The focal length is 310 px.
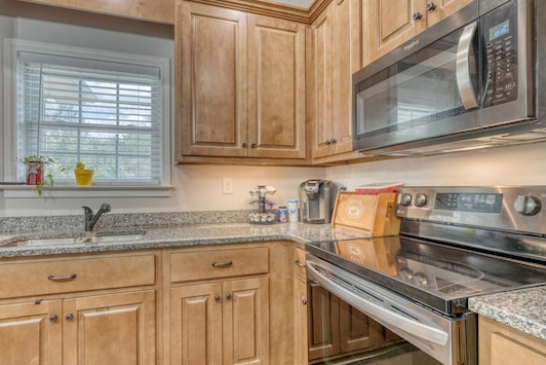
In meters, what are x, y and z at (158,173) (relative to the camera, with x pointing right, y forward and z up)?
(-0.83, 2.19, 0.07)

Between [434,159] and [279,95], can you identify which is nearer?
[434,159]

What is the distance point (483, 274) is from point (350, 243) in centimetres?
58

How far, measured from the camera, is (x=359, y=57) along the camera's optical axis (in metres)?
1.71

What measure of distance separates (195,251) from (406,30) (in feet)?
4.72

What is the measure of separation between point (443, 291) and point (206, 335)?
1233 mm

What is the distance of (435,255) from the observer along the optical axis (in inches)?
50.4

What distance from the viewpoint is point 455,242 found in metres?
1.41

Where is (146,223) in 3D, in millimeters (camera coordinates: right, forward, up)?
(-874, 2064, -282)

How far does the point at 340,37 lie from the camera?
188 centimetres

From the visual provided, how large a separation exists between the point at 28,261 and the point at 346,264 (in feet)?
4.54

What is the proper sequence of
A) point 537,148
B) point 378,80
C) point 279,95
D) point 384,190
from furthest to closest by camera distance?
point 279,95 → point 384,190 → point 378,80 → point 537,148

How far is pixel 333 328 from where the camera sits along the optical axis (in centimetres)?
133

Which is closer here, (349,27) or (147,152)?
(349,27)

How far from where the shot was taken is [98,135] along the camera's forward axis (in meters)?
2.06

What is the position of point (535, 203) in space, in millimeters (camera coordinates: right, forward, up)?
(908, 1143, -72)

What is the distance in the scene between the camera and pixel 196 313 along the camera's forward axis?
1599mm

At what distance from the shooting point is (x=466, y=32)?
1.05m

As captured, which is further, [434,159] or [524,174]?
[434,159]

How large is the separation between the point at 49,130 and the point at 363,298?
6.96 feet

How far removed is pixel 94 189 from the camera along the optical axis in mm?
1966

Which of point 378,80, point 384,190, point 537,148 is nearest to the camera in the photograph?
point 537,148

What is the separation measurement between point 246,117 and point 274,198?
70cm
